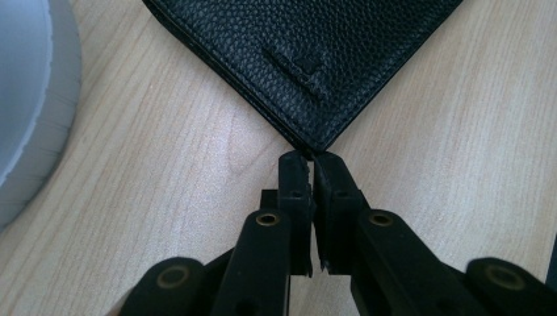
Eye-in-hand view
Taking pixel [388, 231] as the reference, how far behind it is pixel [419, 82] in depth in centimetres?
5.3
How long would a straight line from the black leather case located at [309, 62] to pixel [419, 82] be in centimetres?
4.7
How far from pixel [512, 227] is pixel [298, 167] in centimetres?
8.8
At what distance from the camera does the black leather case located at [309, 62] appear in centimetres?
11.8
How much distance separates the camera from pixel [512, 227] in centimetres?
10.8
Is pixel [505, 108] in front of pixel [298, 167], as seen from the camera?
No.
